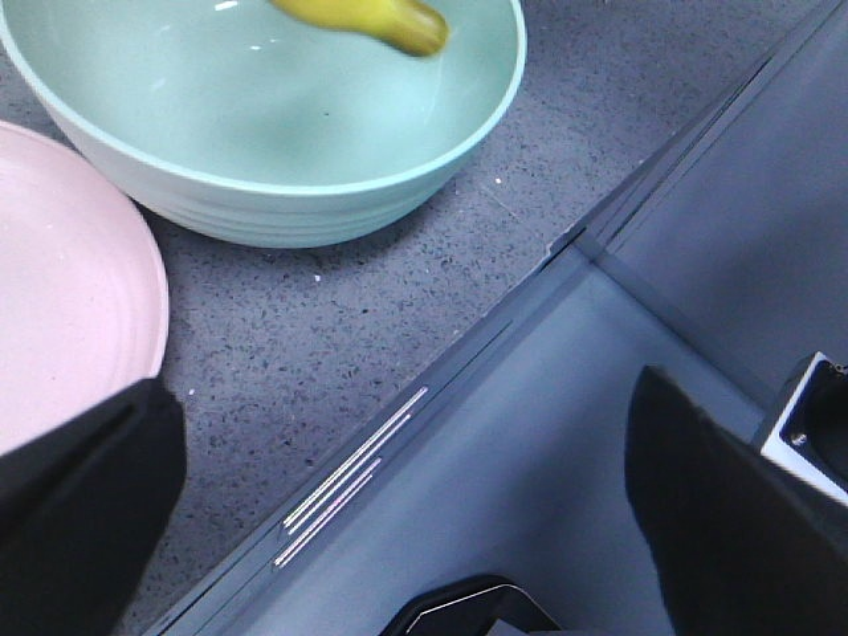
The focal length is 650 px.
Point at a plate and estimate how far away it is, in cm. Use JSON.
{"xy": [84, 288], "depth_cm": 26.8}
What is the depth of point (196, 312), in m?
0.28
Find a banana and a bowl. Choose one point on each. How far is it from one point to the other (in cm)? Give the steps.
Banana: at (407, 25), depth: about 32.4 cm
Bowl: at (263, 129), depth: about 32.4 cm
Difference in the image plane: about 8.8 cm
Depth difference = 32.4 - 32.4 = 0.0 cm
Total distance = sqrt(difference in the image plane^2 + depth difference^2) = sqrt(8.8^2 + 0.0^2) = 8.8 cm
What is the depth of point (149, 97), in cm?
30.5
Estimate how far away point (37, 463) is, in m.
0.07
